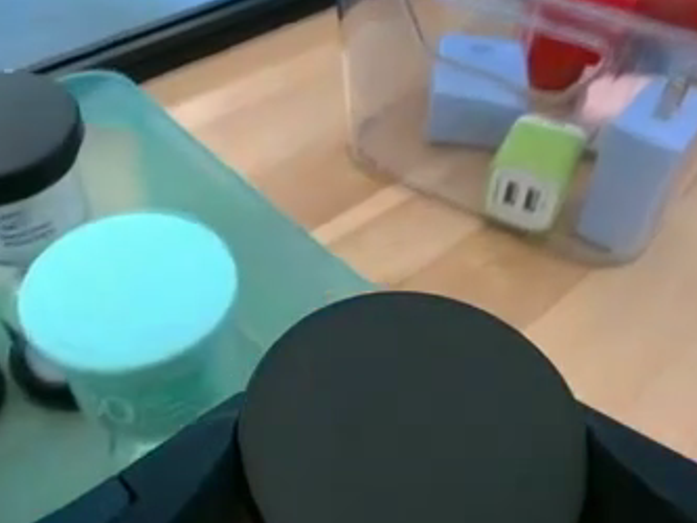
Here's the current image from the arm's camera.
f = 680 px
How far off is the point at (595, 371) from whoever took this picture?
9.9 in
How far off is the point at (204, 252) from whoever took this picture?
5.7 in
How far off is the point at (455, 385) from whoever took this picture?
3.6 in
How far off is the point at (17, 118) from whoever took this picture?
6.7 in
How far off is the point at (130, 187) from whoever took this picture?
10.2 in
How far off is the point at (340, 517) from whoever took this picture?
3.2 in
